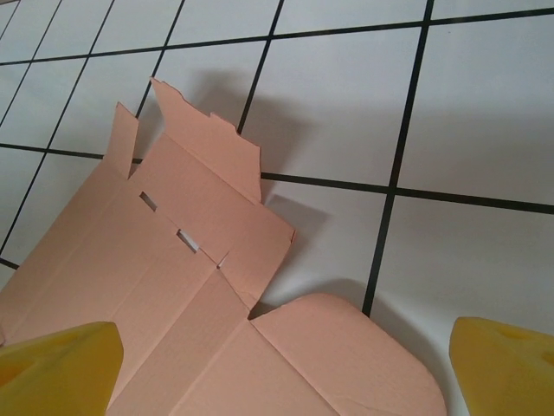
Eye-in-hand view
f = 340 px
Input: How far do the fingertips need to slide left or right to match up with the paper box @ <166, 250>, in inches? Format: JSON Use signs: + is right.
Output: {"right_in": -2.8}
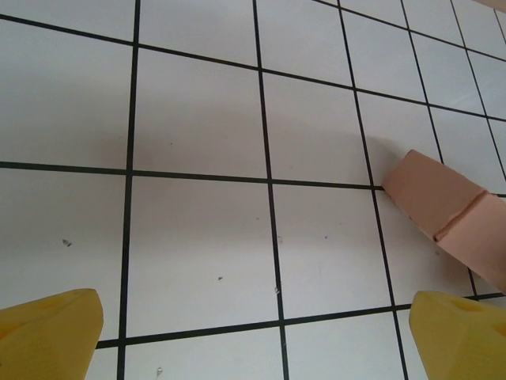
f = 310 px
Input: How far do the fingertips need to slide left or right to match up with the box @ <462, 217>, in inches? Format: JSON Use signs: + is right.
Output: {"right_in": 5.3}
